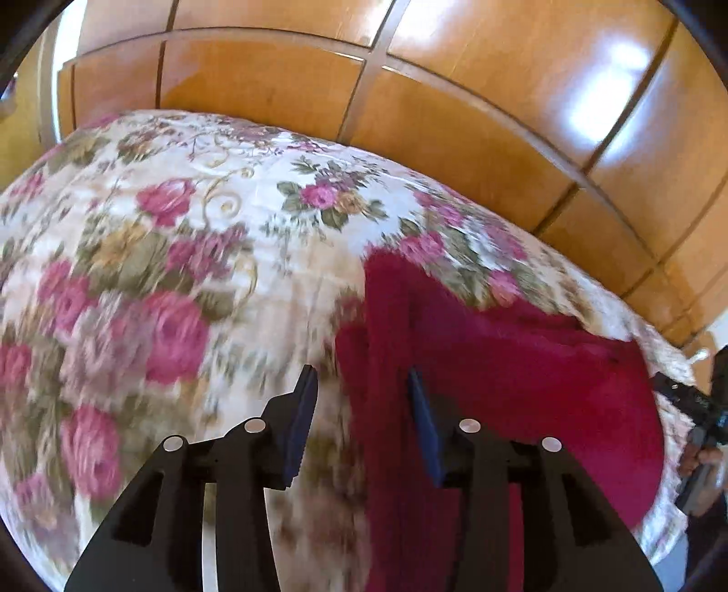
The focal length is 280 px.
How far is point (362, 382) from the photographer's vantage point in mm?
148

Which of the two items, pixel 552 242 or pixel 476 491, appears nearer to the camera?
pixel 476 491

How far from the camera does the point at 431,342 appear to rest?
161mm

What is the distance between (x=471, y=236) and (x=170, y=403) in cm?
30.5

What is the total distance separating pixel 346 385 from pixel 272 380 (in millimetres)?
41

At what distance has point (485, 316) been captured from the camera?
21.4 cm

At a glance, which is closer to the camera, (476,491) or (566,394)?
(476,491)

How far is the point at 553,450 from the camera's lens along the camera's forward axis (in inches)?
2.37

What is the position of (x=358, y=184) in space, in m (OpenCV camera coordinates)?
(-0.005, -0.121, 0.264)

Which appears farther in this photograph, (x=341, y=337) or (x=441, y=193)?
(x=441, y=193)

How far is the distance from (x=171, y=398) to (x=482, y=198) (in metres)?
0.487

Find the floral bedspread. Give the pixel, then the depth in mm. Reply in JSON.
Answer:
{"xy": [182, 273], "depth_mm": 155}

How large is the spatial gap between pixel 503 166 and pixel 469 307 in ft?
0.964

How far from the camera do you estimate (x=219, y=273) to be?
0.165 m

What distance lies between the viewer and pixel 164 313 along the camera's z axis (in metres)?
0.137

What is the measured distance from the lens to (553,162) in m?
0.338

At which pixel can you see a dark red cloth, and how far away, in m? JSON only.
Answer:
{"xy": [523, 373], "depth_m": 0.172}

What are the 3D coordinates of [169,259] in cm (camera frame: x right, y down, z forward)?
(-13.2, -3.1, 15.6)

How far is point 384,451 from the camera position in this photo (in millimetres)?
110
